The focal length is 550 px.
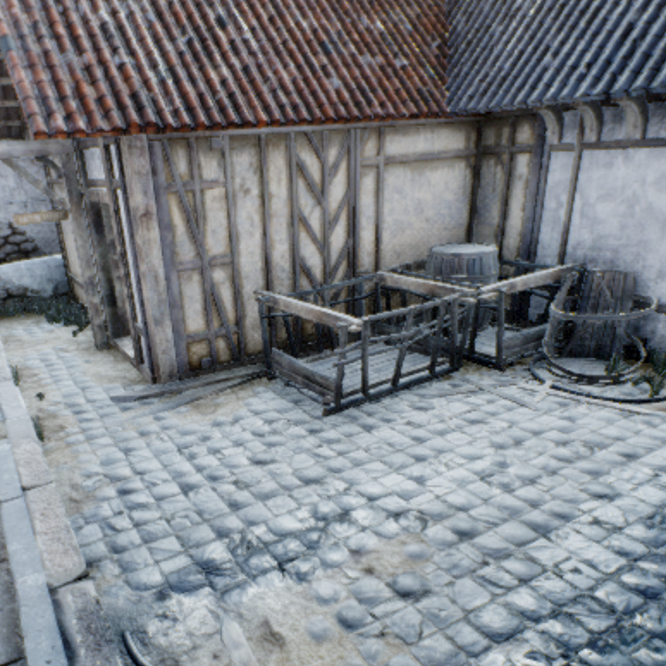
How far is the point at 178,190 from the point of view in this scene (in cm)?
628

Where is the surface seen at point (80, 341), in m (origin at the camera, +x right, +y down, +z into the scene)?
(-4.20, 0.15, 8.69)

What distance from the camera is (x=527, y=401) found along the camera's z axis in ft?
20.2

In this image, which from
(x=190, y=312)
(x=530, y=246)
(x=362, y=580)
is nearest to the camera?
(x=362, y=580)

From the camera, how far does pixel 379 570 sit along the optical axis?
145 inches

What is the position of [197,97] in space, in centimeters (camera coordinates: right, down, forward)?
(-156, -259, 638)

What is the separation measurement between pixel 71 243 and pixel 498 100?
7186mm

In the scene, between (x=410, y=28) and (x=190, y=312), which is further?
(x=410, y=28)

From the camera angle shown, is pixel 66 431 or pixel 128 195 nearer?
pixel 66 431

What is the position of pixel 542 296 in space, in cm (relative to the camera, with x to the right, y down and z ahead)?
(278, -42, 808)

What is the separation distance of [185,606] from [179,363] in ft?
12.6

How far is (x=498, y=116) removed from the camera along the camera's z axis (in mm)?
8585

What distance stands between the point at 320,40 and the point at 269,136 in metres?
1.88

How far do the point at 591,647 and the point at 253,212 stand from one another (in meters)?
5.55

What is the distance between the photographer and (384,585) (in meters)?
3.54

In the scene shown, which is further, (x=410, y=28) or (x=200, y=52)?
(x=410, y=28)

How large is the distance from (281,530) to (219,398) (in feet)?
8.79

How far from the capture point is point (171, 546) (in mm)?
3850

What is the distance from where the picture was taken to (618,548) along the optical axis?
13.1 feet

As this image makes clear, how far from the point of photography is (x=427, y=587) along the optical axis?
3.54 m

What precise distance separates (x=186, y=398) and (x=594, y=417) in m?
4.37

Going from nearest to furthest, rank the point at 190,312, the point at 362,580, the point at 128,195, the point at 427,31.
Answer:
the point at 362,580 < the point at 128,195 < the point at 190,312 < the point at 427,31

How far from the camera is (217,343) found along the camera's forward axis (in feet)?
23.1
